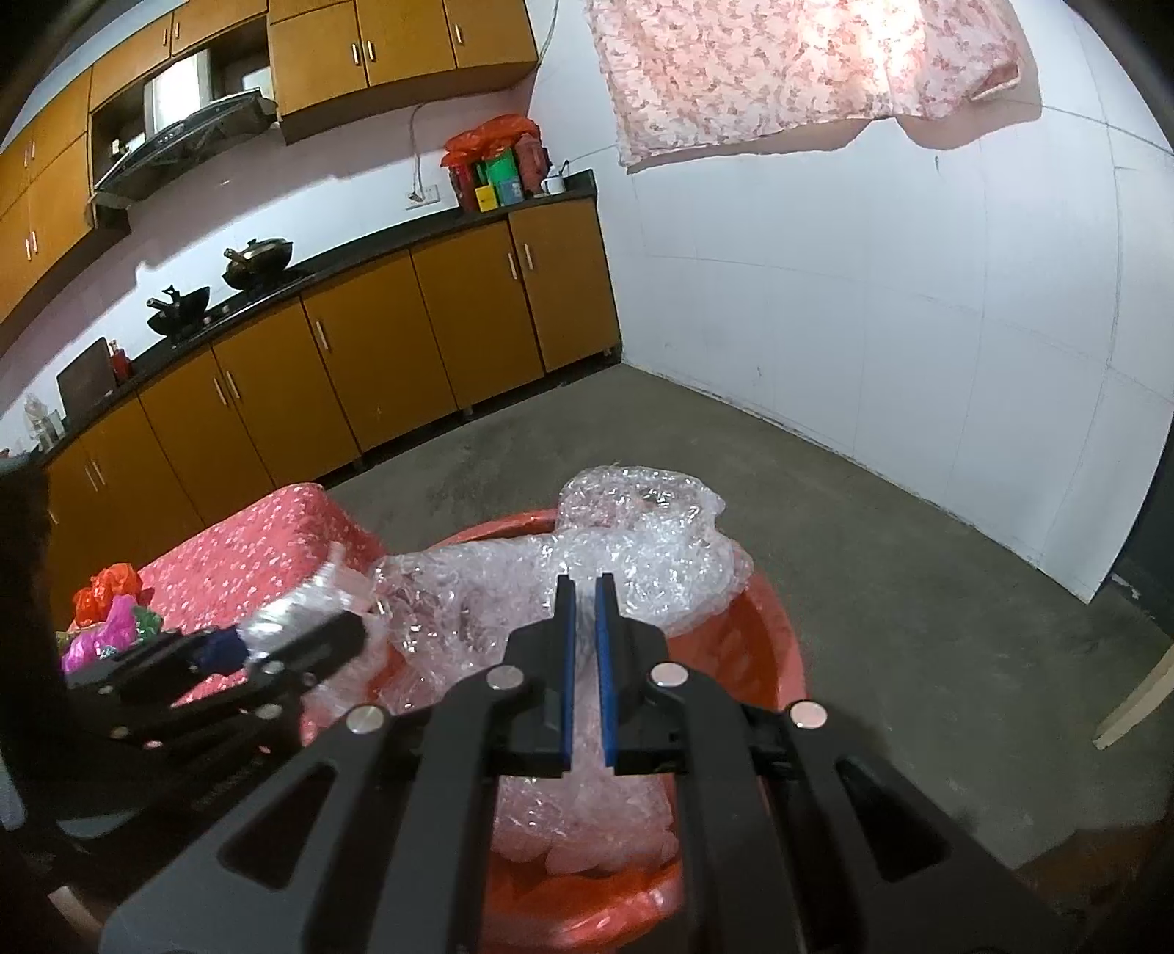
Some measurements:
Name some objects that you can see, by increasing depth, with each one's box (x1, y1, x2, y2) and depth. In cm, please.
1. black wok: [223, 238, 293, 290]; 120.7 cm
2. red plastic bag: [444, 114, 540, 161]; 155.5 cm
3. orange plastic bag: [475, 114, 541, 145]; 155.7 cm
4. green container: [484, 148, 524, 206]; 161.2 cm
5. red bottle: [514, 133, 550, 195]; 162.5 cm

